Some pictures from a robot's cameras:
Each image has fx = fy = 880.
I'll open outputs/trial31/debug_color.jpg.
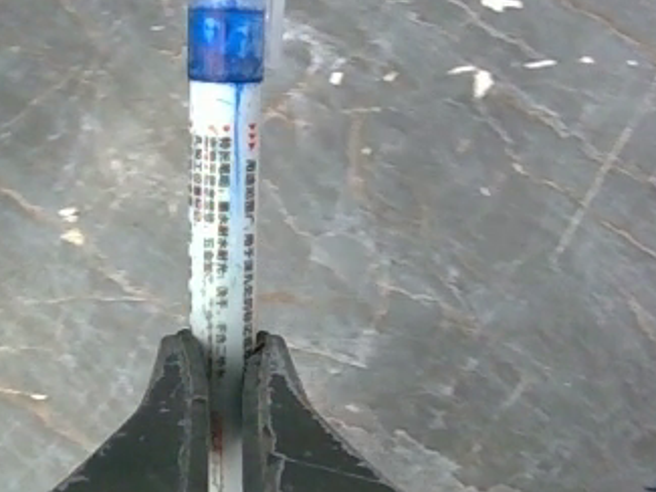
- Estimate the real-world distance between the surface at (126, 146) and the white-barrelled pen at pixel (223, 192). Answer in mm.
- 135mm.
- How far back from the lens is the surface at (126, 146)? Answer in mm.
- 259mm.
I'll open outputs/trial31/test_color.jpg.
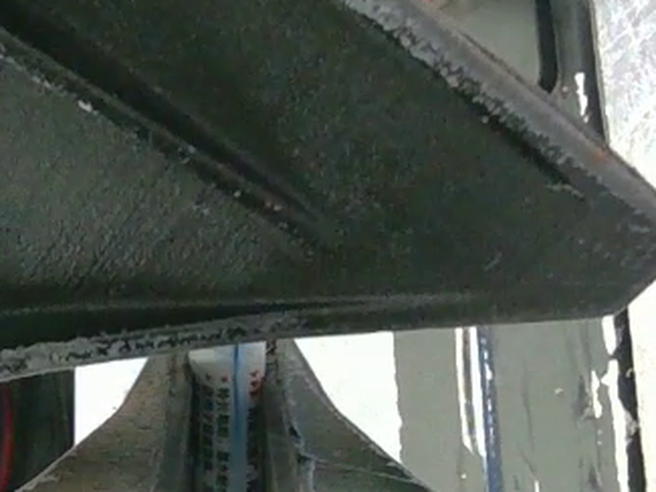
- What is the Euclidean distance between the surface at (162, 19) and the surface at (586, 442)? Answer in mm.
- 270mm.
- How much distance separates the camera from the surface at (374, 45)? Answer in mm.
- 80mm.
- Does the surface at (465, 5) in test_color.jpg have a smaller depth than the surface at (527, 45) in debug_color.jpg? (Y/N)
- N.
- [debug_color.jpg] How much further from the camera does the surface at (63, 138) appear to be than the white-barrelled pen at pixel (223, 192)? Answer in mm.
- 125mm.
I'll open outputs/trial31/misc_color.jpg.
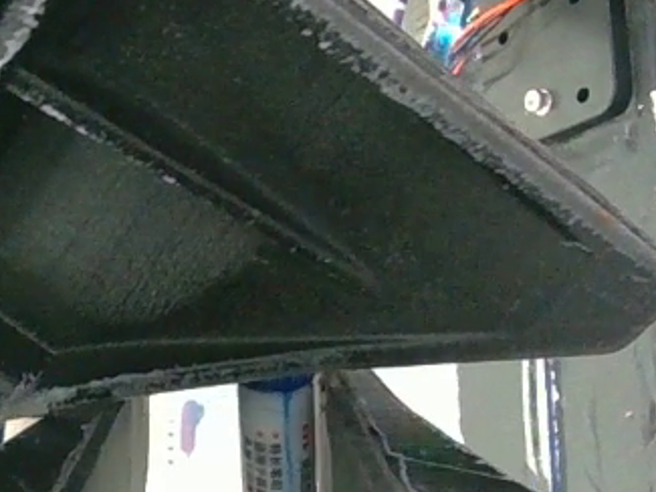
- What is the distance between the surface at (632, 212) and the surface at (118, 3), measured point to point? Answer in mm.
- 271mm.
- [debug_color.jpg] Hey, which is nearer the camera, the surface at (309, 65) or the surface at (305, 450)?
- The surface at (305, 450).
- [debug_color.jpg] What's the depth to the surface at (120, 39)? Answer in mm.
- 260mm.
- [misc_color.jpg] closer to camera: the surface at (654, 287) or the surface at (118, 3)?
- The surface at (118, 3).
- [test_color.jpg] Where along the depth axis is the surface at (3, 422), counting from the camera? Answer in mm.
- 994mm.
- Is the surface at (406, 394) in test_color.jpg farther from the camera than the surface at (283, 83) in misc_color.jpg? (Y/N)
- Y.
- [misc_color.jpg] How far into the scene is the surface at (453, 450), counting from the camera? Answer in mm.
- 97mm.
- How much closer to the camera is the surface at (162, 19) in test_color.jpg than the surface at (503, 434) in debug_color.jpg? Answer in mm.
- 179mm.
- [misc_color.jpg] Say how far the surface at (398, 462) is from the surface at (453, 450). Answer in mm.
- 9mm.
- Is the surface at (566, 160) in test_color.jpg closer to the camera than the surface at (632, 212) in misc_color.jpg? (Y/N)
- Y.
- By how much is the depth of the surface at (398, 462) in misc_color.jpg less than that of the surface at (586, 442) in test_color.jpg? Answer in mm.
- 218mm.
